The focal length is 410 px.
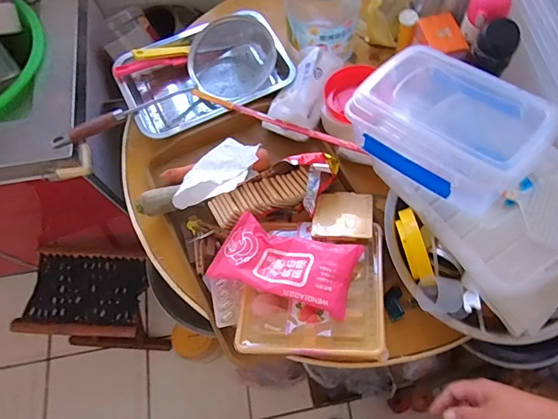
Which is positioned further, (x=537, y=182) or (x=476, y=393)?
(x=537, y=182)

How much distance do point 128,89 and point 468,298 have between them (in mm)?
706

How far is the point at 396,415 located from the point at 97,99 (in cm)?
123.3

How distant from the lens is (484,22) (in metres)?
0.621

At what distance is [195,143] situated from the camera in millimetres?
789

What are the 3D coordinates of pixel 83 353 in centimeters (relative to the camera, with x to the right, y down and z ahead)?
(-62.6, 46.8, 143.4)

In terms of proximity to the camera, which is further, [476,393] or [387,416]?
[387,416]

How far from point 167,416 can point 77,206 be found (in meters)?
0.730

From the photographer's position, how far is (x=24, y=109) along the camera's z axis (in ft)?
2.993

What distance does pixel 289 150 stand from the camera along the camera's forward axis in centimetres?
79.0

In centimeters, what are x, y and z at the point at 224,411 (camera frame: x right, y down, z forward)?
(-16.3, 63.3, 132.2)

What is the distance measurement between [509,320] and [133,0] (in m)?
1.177

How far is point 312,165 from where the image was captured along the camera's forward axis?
2.140 ft

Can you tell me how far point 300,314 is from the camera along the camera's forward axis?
598 mm

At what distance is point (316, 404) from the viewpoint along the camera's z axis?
46.54 inches

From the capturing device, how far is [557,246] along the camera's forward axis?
502mm

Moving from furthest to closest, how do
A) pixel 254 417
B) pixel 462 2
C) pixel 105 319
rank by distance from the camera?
pixel 254 417, pixel 105 319, pixel 462 2

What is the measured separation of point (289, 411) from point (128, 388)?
0.527m

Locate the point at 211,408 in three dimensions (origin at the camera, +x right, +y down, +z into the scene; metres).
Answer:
(-0.206, 0.622, 1.329)

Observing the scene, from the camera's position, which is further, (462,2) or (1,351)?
(1,351)

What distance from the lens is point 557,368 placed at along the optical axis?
1.054m

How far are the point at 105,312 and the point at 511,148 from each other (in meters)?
1.073

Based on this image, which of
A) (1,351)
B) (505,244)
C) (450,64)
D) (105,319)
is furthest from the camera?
(1,351)
